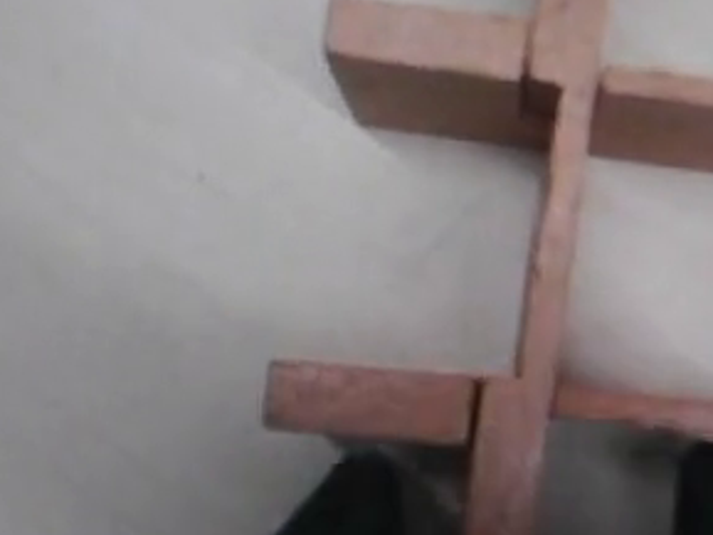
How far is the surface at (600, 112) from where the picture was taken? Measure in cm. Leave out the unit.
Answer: 10.9
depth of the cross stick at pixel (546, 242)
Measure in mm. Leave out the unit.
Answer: 99
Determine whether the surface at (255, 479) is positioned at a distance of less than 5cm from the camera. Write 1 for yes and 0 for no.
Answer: 0
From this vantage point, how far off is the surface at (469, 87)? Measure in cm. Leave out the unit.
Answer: 10.6
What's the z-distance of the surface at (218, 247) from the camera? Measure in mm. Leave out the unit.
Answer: 132
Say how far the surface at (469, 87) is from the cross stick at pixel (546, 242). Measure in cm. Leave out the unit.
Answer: 1.6
